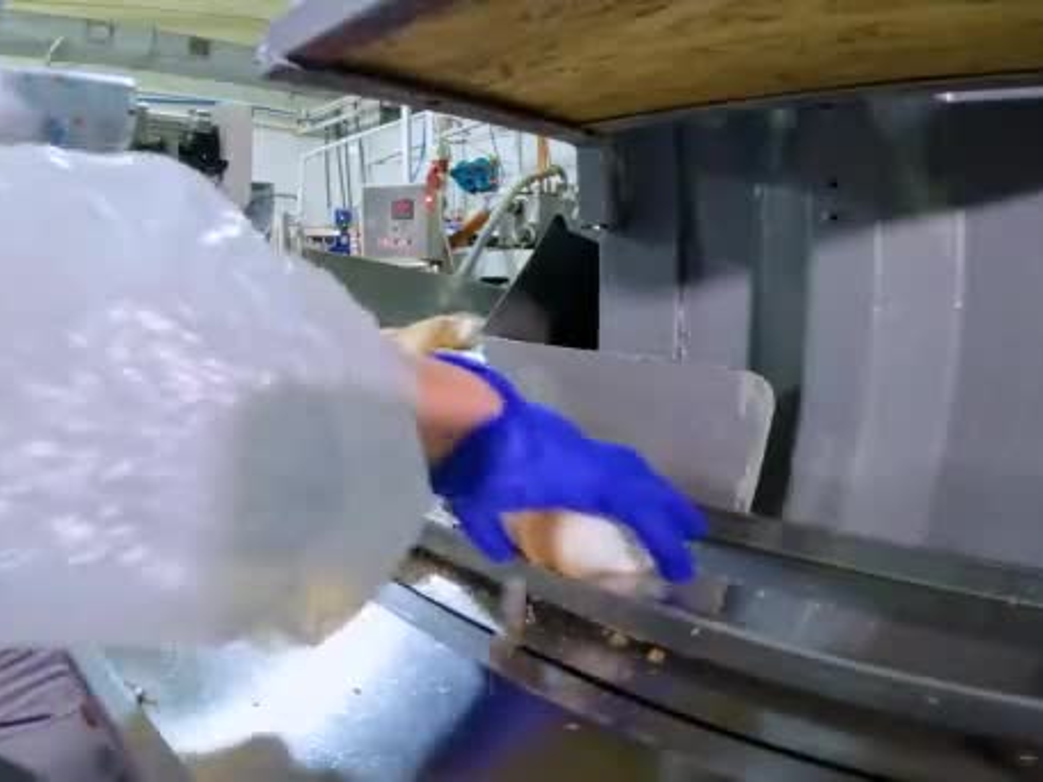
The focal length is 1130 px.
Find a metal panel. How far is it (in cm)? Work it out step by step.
Location: (657, 412)
Edges: (486, 344), (762, 453)
Span in the image = √((762 − 486)² + (453 − 344)²) = 297 px
Real span ≈ 26.4 cm
Distance from the camera = focal length × real span ÷ span in the image = 1130 × 26.4 ÷ 297 = 100.4 cm
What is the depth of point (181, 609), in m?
0.586
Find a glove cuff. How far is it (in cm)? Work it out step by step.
Location: (474, 442)
Edges: (454, 499), (490, 369)
Span in the image = √((490 − 454)² + (499 − 369)²) = 135 px
Real span ≈ 8.7 cm
Distance from the camera = focal length × real span ÷ span in the image = 1130 × 8.7 ÷ 135 = 72.8 cm
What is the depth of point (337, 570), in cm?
62.1
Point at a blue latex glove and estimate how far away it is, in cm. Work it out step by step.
Location: (559, 481)
Edges: (458, 444), (705, 531)
Span in the image = √((705 − 458)² + (531 − 444)²) = 262 px
Real span ≈ 17.2 cm
Distance from the camera = focal length × real span ÷ span in the image = 1130 × 17.2 ÷ 262 = 74.2 cm
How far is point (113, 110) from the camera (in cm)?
126.3
